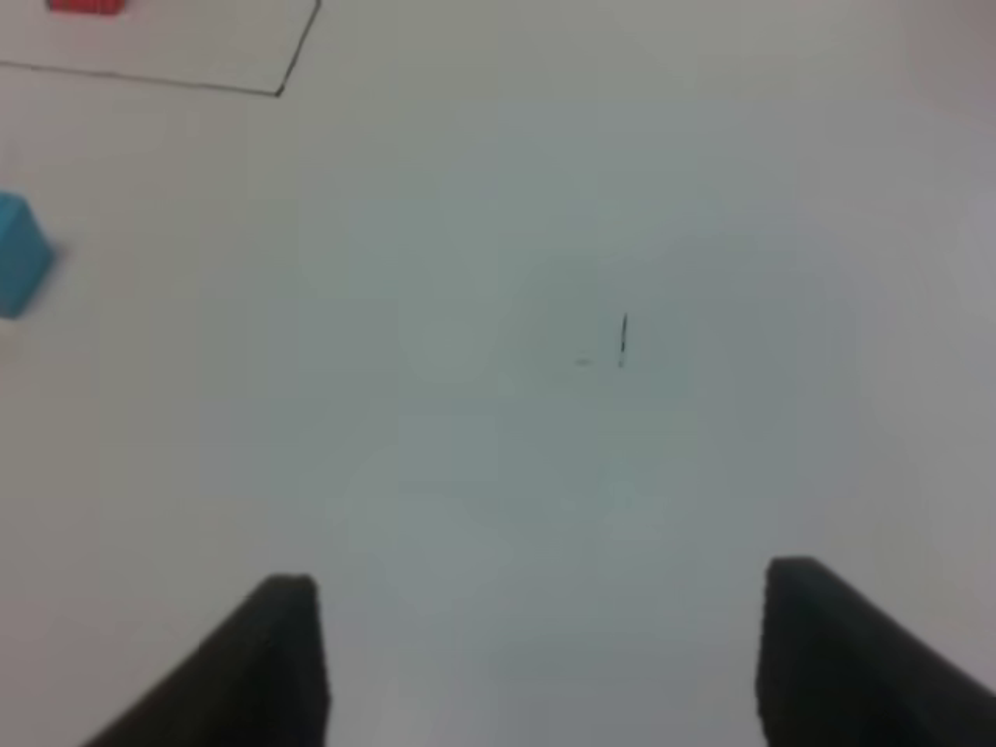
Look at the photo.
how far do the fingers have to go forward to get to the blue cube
~33.2 centimetres.
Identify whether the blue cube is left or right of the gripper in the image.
Left.
